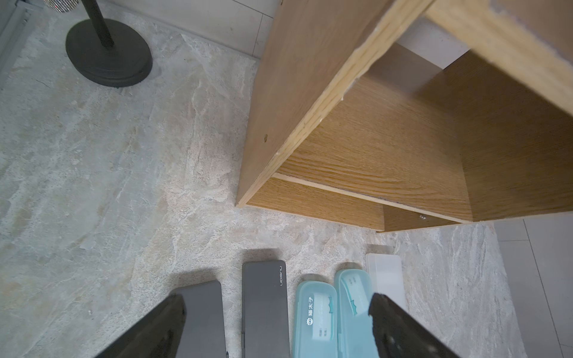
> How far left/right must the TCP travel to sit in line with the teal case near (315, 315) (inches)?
2.3 inches to the right.
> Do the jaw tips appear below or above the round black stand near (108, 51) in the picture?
Below.
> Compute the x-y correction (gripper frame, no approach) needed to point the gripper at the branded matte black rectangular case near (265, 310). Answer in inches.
0.8 inches to the left, 7.7 inches down.
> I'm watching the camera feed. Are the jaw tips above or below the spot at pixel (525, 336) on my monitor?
Above.
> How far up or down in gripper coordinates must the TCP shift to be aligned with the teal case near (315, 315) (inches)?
9.2 inches down.
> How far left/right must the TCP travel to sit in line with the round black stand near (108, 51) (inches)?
10.5 inches to the left.
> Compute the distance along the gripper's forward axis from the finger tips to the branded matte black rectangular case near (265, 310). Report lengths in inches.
4.9 inches.
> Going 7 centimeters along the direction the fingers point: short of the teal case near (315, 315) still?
Yes.
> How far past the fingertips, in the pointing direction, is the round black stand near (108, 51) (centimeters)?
30.8 centimeters.
